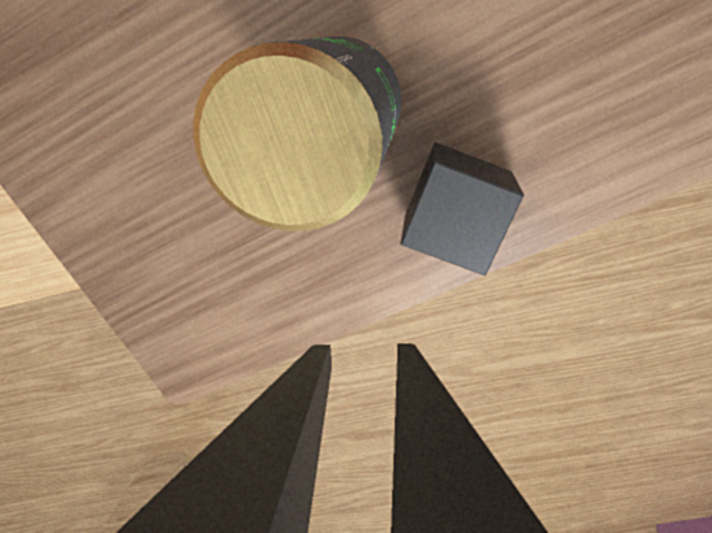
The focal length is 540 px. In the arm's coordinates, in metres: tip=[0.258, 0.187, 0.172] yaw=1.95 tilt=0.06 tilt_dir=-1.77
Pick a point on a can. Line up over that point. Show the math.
Can: pixel (297, 129)
Where the gripper would land: (407, 156)
Offset right in the picture ≈ -0.031 m
Offset up in the picture ≈ 0.037 m
Picture right, in the arm's axes = (cos(yaw), sin(yaw)) = (cos(1.95), sin(1.95)) = (-0.370, 0.929)
Picture up, in the arm's axes = (-sin(yaw), cos(yaw)) = (-0.929, -0.370)
Move = offset right · picture right + offset up · picture up = -0.031 · (-0.370, 0.929) + 0.037 · (-0.929, -0.370) = (-0.023, -0.042) m
New position = tip + move = (0.258, 0.187) + (-0.023, -0.042) = (0.235, 0.145) m
Length of the move = √((-0.023)² + (-0.042)²) = 0.048 m
Lined up already (within 0.02 m)? 0.048 ≥ 0.02, so no
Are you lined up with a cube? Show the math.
Cube: pixel (461, 209)
Where the gripper would land: (407, 156)
Offset right in the picture ≈ 0.029 m
Offset up in the picture ≈ -0.017 m
Picture right, in the arm's axes = (cos(yaw), sin(yaw)) = (cos(1.95), sin(1.95)) = (-0.370, 0.929)
Picture up, in the arm's axes = (-sin(yaw), cos(yaw)) = (-0.929, -0.370)
Move = offset right · picture right + offset up · picture up = 0.029 · (-0.370, 0.929) + (-0.017) · (-0.929, -0.370) = (0.005, 0.033) m
New position = tip + move = (0.258, 0.187) + (0.005, 0.033) = (0.263, 0.220) m
Length of the move = √(0.005² + 0.033²) = 0.033 m
Lined up (within 0.02 m)? 0.033 ≥ 0.02, so no
